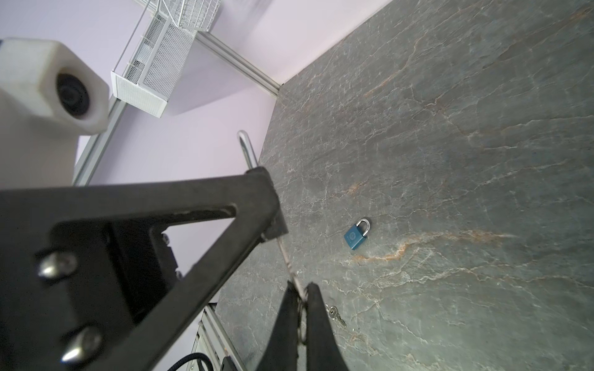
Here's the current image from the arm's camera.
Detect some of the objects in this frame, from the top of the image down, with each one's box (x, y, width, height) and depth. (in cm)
white wire basket: [111, 0, 109, 117], 43.7 cm
blue padlock: [344, 218, 27, 32], 29.1 cm
silver key: [326, 305, 20, 22], 29.1 cm

